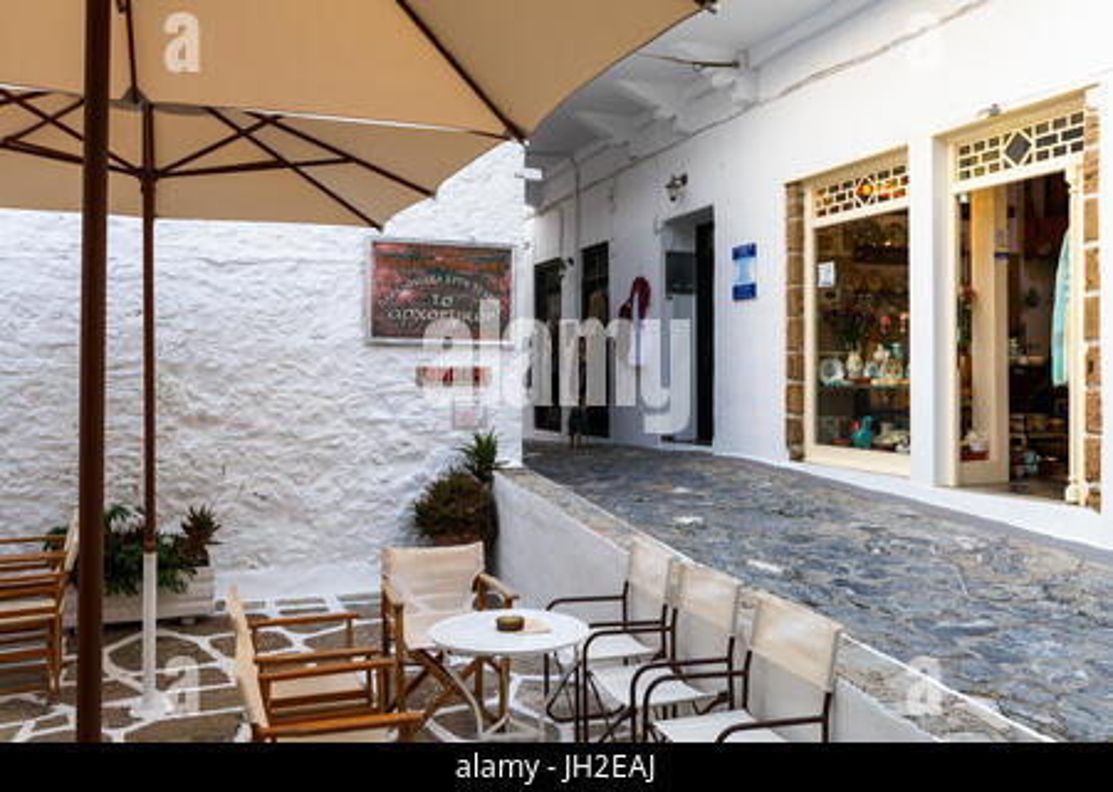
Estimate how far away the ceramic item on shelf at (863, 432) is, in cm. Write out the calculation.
Endpoints: (866, 415), (861, 449)
True size ≈ 28.0 cm
Size in the image = sqrt((866 - 861)^2 + (449 - 415)^2) = 34 px
Focal length ≈ 880 px
Distance = focal length * true size / size in the image = 880 * 28.0 / 34 = 724.7 cm
